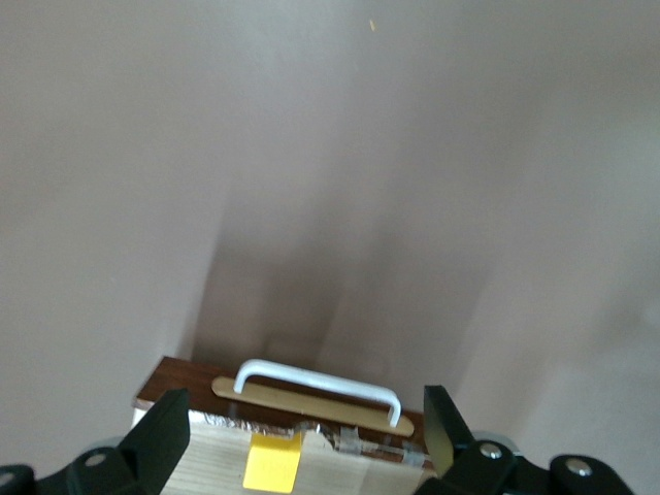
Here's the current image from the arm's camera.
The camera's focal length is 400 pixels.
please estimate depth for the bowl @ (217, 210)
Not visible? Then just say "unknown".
unknown
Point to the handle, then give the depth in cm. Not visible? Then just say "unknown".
(317, 378), 38.7 centimeters
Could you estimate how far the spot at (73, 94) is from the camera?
43.3 centimeters
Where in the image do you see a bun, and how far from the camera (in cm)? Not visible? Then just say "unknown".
unknown
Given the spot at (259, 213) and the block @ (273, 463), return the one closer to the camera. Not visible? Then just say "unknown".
The block @ (273, 463)
